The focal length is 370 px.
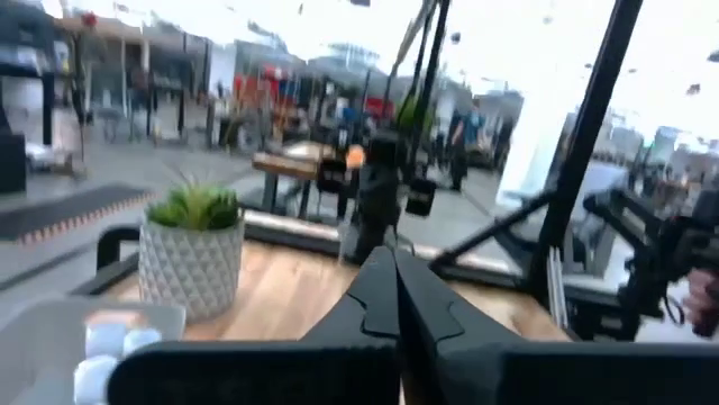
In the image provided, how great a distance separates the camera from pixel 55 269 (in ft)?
7.15

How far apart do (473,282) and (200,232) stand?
0.57 meters

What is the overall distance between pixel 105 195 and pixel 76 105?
1678mm

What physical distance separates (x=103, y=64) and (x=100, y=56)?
94 millimetres

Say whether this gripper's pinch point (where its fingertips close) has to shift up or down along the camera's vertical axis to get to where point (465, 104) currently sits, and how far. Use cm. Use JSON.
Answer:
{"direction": "up", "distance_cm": 117.2}

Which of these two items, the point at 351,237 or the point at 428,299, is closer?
the point at 428,299

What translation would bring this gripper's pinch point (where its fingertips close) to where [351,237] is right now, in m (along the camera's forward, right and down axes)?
(0.700, -0.035, 0.052)

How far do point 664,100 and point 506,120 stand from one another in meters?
1.58

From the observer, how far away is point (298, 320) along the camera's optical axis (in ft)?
1.78

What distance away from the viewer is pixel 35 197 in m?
3.13

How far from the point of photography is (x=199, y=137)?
4.71m

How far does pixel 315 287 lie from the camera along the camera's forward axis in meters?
0.65

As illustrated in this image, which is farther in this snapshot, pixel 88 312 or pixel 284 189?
pixel 284 189

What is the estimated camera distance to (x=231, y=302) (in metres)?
0.54

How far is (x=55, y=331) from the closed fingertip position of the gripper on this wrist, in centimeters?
41.7

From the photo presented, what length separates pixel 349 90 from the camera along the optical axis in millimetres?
4279

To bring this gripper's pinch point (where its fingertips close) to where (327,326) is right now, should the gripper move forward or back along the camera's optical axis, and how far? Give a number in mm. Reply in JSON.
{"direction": "back", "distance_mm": 46}

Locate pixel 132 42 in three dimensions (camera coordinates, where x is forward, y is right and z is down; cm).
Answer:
(448.5, -287.0, -203.4)

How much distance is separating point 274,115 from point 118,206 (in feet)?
6.56

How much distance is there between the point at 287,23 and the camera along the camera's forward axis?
4.29 metres

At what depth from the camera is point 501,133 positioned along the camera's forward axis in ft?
13.51

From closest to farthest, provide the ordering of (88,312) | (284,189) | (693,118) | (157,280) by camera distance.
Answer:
(88,312)
(157,280)
(284,189)
(693,118)

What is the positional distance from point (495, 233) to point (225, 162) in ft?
14.39

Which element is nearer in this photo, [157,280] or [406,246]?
[157,280]

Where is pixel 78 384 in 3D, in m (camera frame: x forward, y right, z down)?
(0.298, -0.235, 0.148)

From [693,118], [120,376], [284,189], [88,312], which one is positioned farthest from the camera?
[693,118]

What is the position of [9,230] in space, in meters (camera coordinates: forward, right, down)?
(2.517, -2.464, 0.171)
